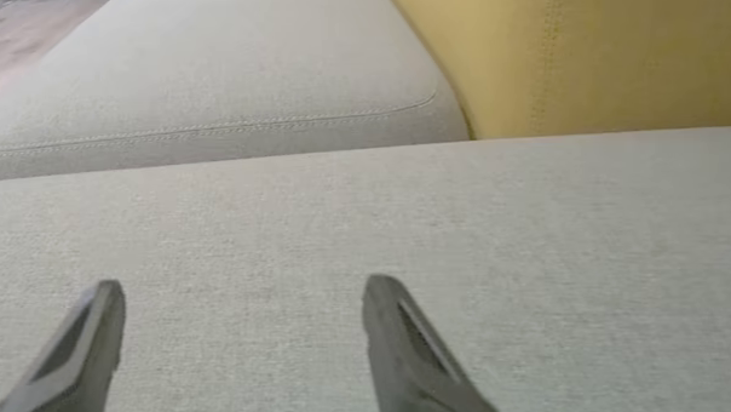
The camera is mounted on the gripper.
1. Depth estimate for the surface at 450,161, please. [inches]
15.3 in
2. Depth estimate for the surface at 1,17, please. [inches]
118.7 in
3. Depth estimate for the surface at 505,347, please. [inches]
9.2 in
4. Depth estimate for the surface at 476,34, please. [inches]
25.0 in
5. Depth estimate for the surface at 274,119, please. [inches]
22.8 in
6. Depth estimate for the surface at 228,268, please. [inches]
10.8 in
